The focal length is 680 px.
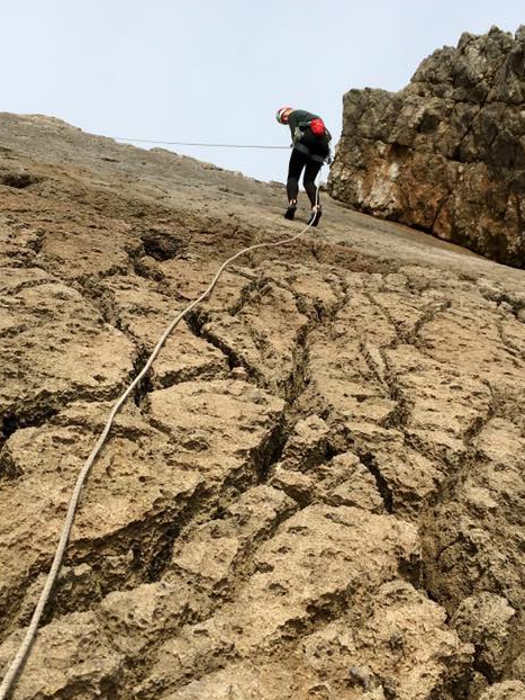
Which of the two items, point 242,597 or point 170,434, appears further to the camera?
point 170,434

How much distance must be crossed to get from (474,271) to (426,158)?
447cm

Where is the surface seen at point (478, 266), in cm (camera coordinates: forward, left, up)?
(581, -182, 71)

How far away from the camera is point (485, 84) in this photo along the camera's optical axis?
869 cm

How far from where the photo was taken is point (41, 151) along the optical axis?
6344 millimetres

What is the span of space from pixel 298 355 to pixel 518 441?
104 centimetres

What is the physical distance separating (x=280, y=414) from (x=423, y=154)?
740 centimetres

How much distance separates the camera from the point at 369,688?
184 centimetres

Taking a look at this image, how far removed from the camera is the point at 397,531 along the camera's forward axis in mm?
2327

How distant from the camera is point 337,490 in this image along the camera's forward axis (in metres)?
2.44

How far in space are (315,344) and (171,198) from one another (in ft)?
9.22

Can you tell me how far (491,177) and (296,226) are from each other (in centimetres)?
382

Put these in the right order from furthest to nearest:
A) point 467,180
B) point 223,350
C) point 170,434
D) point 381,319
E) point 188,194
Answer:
1. point 467,180
2. point 188,194
3. point 381,319
4. point 223,350
5. point 170,434

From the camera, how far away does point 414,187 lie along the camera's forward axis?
9.30 m

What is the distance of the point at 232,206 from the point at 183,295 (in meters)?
2.71

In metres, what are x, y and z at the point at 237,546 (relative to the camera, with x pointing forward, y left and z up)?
(2.16, 0.08, -0.62)

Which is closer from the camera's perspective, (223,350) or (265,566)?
(265,566)

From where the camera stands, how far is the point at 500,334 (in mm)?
3782

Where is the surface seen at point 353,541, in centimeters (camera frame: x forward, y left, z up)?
(223, -29, -62)

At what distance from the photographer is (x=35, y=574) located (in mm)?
1931

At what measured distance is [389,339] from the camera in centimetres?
353

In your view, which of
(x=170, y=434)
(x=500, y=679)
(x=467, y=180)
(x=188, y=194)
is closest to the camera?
(x=500, y=679)

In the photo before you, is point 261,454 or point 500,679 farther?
point 261,454
